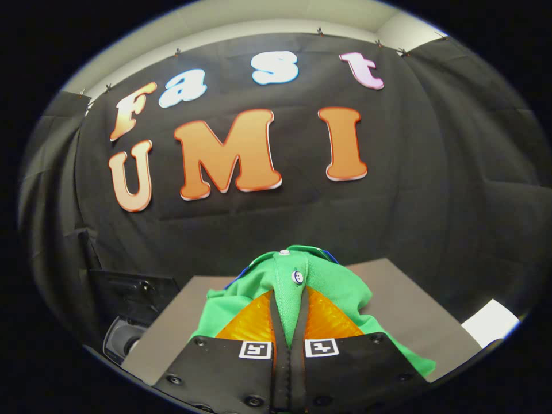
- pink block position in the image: Not visible
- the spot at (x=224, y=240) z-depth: 70 cm
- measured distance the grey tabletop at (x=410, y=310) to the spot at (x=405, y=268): 74 cm
